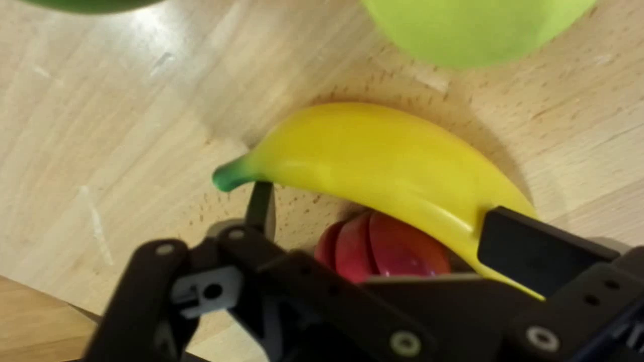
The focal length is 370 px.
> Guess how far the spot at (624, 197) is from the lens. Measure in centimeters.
16.5 centimeters.
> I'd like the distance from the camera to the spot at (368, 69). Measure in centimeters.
13.7 centimeters.
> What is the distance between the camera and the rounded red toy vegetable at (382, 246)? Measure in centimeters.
14.5 centimeters.
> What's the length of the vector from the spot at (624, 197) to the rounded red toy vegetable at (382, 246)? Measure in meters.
0.115 meters.
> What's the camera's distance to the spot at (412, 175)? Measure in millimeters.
130 millimeters.
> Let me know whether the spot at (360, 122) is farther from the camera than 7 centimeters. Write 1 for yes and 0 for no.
1
